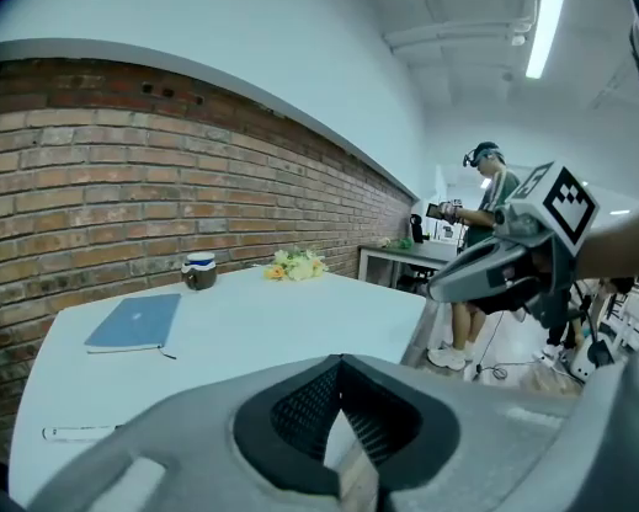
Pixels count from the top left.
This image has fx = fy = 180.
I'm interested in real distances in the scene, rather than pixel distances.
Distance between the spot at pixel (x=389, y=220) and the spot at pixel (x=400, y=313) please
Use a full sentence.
The distance of the spot at pixel (x=389, y=220) from the spot at pixel (x=400, y=313) is about 1.898 metres.
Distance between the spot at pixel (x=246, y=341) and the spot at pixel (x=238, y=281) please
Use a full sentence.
The distance of the spot at pixel (x=246, y=341) from the spot at pixel (x=238, y=281) is about 0.312 metres.
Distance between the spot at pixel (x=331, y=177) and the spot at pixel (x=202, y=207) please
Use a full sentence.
The distance of the spot at pixel (x=331, y=177) from the spot at pixel (x=202, y=207) is about 0.808 metres.
